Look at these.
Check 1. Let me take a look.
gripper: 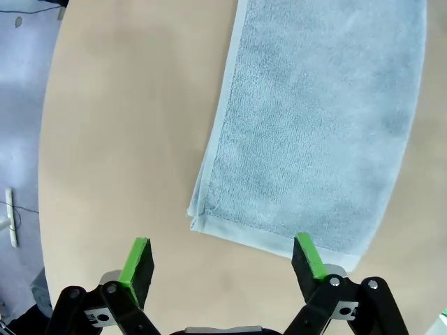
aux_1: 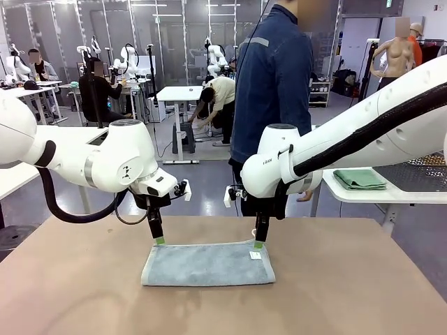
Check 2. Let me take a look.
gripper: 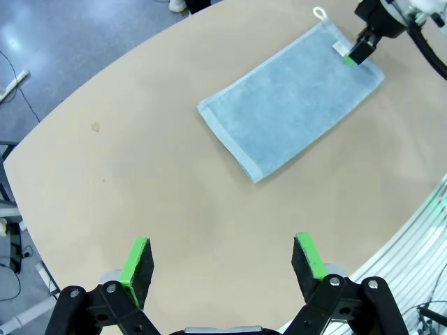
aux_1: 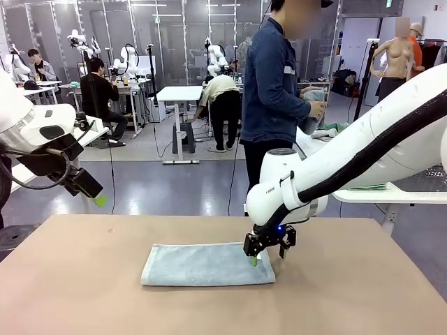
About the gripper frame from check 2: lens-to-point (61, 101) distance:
1.350 m
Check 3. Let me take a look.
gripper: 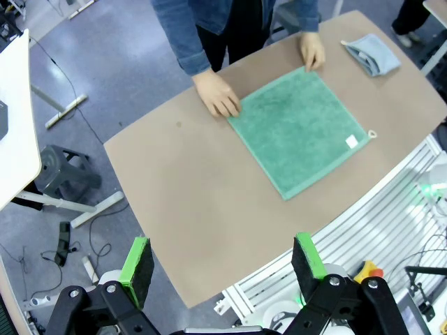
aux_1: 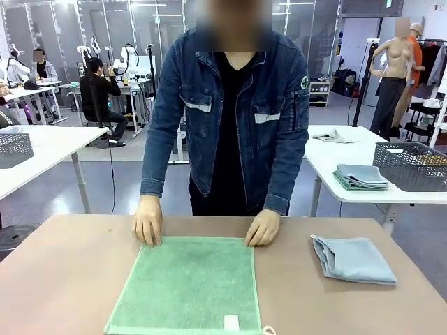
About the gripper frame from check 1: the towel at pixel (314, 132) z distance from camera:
0.195 m
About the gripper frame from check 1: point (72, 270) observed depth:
0.266 m
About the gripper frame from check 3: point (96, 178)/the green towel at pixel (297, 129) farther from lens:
point (96, 178)
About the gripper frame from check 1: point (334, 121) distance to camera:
0.191 m
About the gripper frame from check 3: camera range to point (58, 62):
2.116 m
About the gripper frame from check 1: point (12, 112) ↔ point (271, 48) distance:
1.686 m
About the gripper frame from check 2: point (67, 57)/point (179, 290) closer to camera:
point (179, 290)
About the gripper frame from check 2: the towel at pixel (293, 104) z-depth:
0.433 m
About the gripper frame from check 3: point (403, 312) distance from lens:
0.620 m
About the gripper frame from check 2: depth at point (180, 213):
0.417 m
